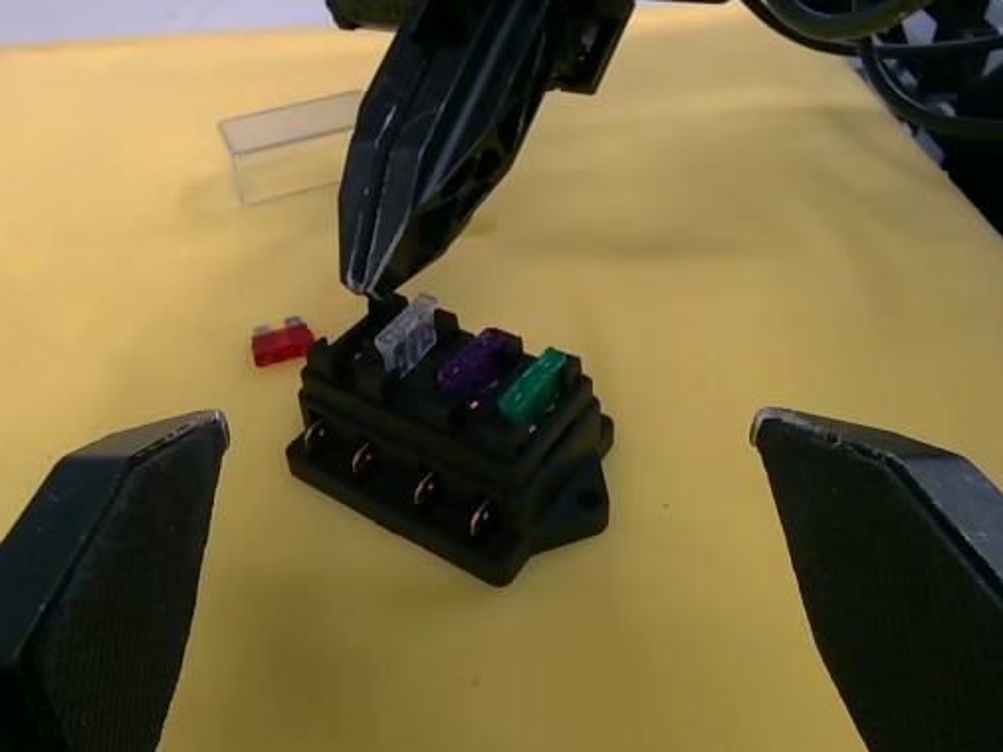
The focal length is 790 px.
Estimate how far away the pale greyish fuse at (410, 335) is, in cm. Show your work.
Real size ≈ 1.7 cm
Endpoints: (383, 362), (437, 309)
Size in pixels = √((437 − 383)² + (362 − 309)²) = 76 px
Depth = focal length × real size / size in pixels = 790 × 1.7 / 76 = 17.7 cm
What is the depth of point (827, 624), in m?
0.087
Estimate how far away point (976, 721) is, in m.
0.062
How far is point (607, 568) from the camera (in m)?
0.157
